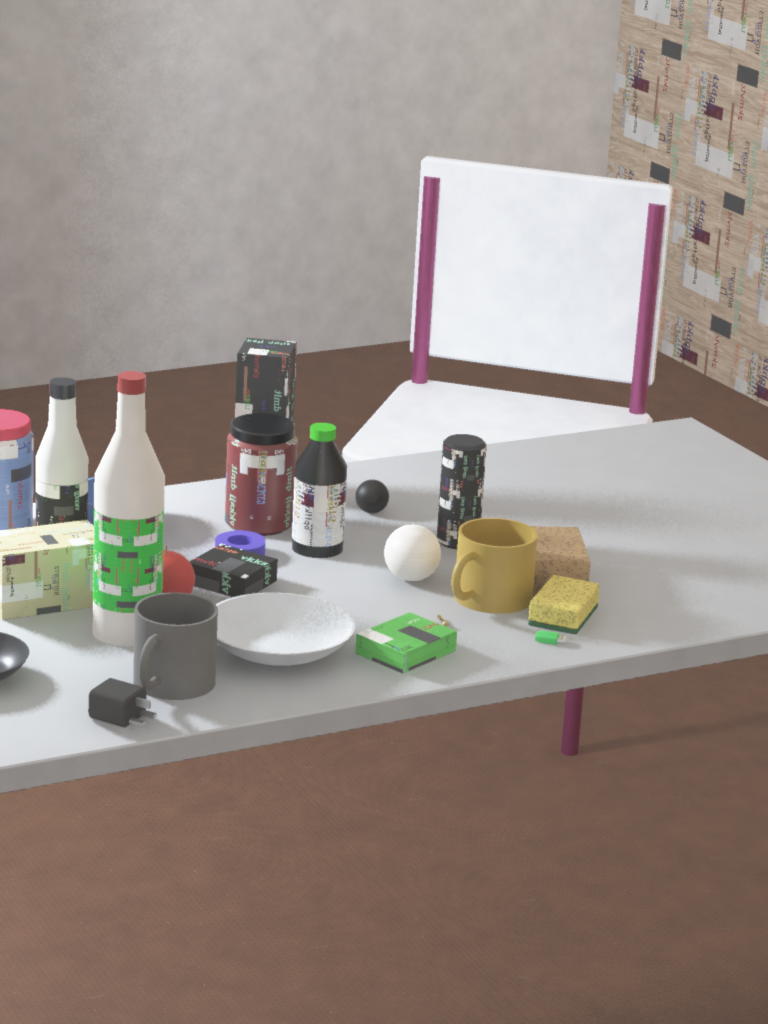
From where the camera stands, is the surface at 89,893 or the box at 234,571 closer? -> the box at 234,571
From this vantage point, how far off is the plug at 550,637? -> ~9.5 ft
Roughly how far is the box at 234,571 from the plug at 550,637 in the actual scene? -> ~1.2 ft
Guess how far the bottle at 127,519 is from the lens. -> ~9.2 ft
The surface at 234,644: less than 20 ft from camera? Yes or no? -> yes
Estimate the distance that separates the ball at 412,553 and the bottle at 127,519. -> ~1.3 ft
Is the surface at 339,761 further away from the camera than the ball at 412,553? Yes or no? -> yes
How far back from the lens is the surface at 197,576? -> ~9.9 ft
